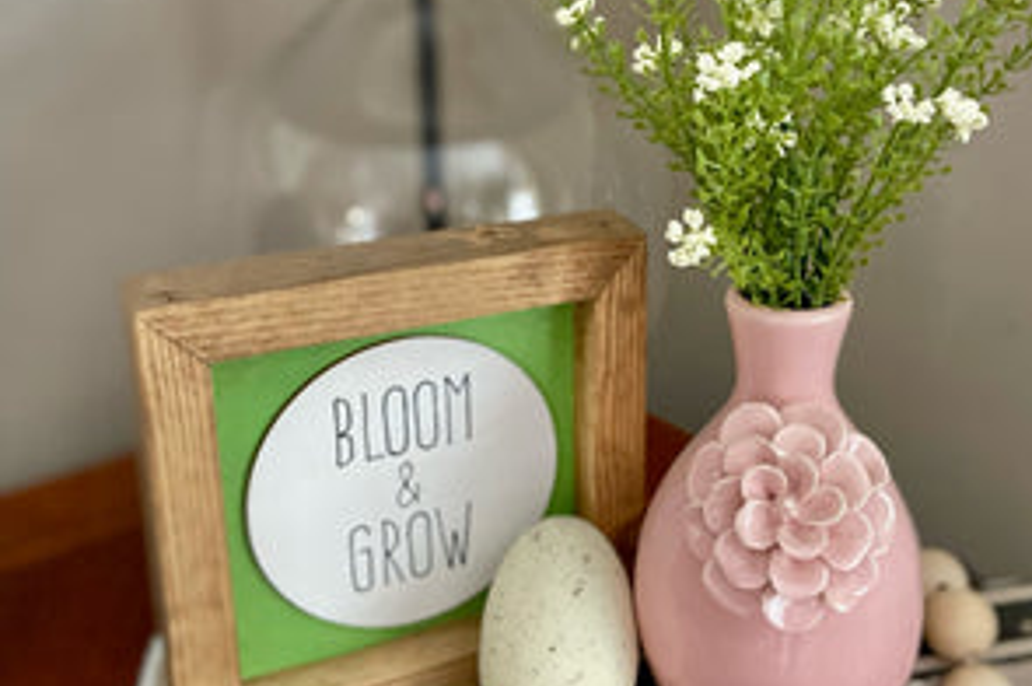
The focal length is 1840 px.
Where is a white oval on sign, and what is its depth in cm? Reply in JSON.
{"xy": [400, 481], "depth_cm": 60.1}
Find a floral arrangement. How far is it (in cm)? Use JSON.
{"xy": [816, 71], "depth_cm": 53.9}
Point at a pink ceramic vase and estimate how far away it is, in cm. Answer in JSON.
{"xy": [781, 561], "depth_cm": 54.1}
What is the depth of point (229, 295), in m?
0.554
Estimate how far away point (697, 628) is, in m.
0.565
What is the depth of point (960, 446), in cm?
76.3
